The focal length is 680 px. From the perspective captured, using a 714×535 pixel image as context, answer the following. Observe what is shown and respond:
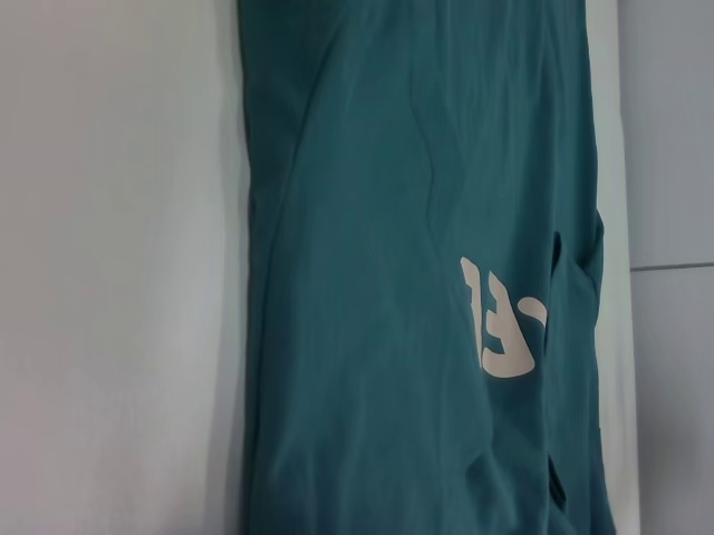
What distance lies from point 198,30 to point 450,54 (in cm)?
17.2

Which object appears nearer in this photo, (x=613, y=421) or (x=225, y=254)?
(x=225, y=254)

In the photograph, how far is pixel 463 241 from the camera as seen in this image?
12.12 inches

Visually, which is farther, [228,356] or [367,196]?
[367,196]

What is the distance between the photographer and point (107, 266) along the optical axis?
0.438 feet

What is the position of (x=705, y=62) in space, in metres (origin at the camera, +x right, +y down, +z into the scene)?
(0.456, -0.269, 0.879)

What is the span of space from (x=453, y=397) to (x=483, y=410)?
0.096 ft

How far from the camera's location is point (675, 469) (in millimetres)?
838

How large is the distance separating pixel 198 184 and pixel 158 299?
0.098 ft

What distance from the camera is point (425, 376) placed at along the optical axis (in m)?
0.243

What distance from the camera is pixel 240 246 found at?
170mm

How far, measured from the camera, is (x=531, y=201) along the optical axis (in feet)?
1.340

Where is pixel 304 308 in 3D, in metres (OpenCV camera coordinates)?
(-0.011, 0.009, 0.169)

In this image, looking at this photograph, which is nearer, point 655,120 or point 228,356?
point 228,356

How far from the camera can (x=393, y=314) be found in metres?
0.222

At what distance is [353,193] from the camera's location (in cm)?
20.4

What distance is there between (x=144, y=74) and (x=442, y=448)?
173 mm
